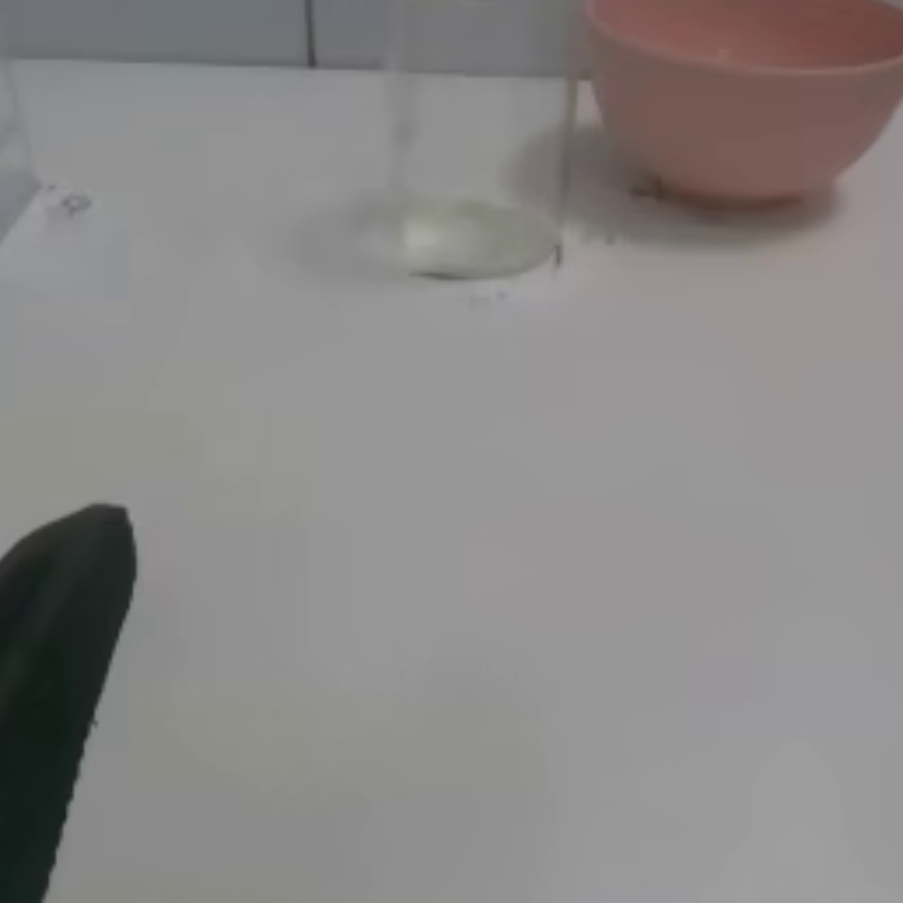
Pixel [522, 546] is zero millimetres above the table.
